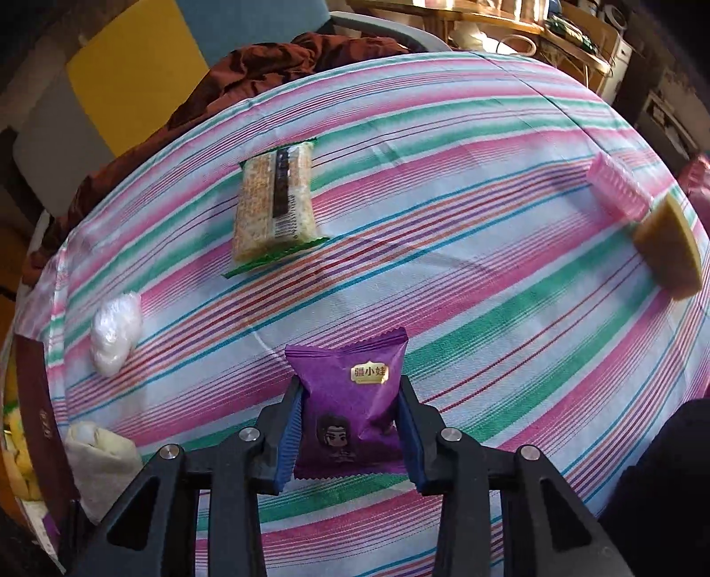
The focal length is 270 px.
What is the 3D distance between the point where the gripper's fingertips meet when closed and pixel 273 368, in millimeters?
45

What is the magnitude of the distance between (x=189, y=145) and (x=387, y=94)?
226 millimetres

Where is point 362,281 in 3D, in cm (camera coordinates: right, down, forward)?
(0.8, -1.6, 15.3)

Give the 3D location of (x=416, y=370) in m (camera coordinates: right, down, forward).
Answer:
(0.034, 0.031, 0.133)

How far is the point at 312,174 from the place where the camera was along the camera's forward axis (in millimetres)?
186

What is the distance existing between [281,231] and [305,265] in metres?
0.026

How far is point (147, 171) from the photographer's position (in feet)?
0.773

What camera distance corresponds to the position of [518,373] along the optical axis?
0.123 m

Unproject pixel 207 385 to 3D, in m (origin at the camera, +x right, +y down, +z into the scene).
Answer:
(-0.086, 0.046, 0.145)

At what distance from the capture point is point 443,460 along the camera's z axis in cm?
6.8

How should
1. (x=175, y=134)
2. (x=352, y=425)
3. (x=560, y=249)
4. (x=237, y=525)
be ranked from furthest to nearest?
1. (x=175, y=134)
2. (x=560, y=249)
3. (x=352, y=425)
4. (x=237, y=525)

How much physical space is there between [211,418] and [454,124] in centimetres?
29.3

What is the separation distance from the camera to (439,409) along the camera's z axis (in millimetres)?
125

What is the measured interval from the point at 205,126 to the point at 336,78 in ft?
0.550

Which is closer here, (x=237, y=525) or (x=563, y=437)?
(x=237, y=525)

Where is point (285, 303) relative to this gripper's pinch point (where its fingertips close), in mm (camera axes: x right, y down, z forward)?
(-38, -40, 26)

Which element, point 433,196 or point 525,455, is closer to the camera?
point 525,455

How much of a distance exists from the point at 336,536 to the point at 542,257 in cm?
20.5

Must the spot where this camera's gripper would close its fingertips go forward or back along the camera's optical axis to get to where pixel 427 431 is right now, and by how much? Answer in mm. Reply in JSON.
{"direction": "back", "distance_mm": 51}

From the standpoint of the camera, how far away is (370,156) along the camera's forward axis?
18.5cm

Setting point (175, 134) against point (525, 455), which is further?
point (175, 134)

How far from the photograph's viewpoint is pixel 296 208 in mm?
148

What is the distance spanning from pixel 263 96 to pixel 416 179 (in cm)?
23.4

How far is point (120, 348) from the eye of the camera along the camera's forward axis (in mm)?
134

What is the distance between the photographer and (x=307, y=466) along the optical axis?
0.095m

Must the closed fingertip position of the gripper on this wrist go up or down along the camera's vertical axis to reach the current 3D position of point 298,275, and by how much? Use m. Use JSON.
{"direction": "up", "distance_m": 0.057}

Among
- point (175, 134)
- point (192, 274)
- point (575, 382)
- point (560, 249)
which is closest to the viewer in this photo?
point (575, 382)
